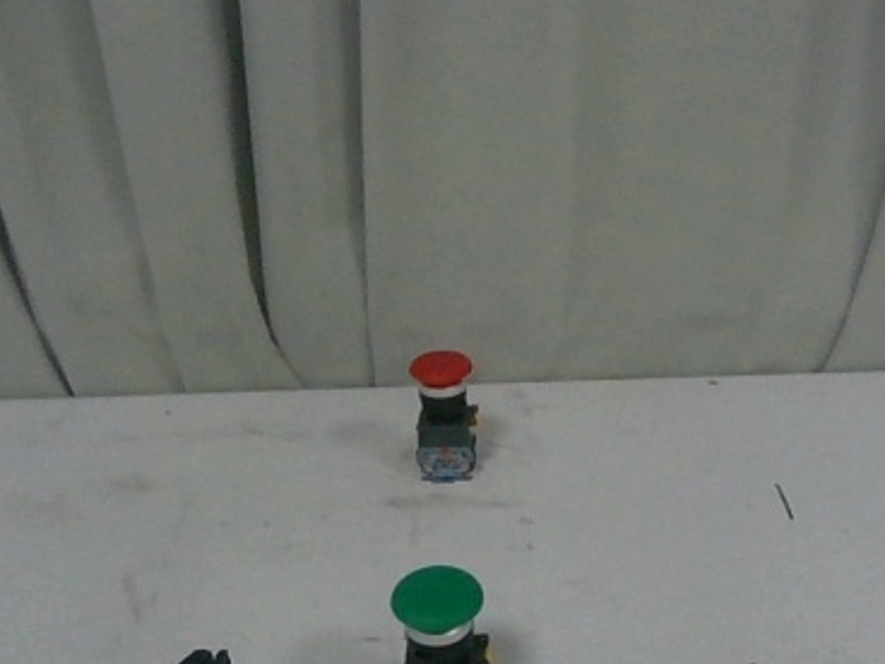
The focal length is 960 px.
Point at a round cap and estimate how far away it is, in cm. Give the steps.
Location: (438, 602)
Opposite edges: (406, 626), (475, 578)
Size in pixels = √((475 - 406)² + (626 - 578)²) = 84 px
True size ≈ 3.6 cm
Depth = focal length · true size / size in pixels = 960 · 3.6 / 84 = 41.1 cm
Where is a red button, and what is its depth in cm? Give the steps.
Location: (438, 369)
Opposite edges: (410, 370), (470, 370)
Size in pixels = 470 - 410 = 60 px
True size ≈ 3.7 cm
Depth = focal length · true size / size in pixels = 960 · 3.7 / 60 = 59.2 cm
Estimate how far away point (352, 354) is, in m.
0.700
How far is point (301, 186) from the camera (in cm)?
60.9
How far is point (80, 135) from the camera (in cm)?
59.4
